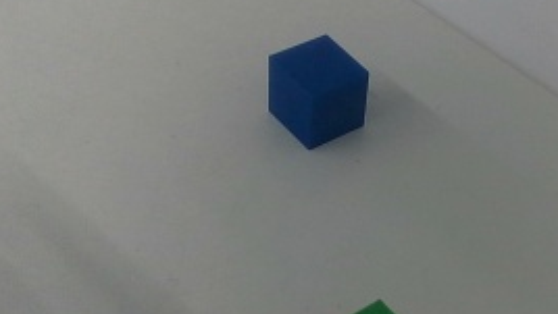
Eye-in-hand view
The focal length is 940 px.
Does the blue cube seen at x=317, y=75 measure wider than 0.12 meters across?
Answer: No
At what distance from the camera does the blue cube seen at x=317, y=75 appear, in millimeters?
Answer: 637
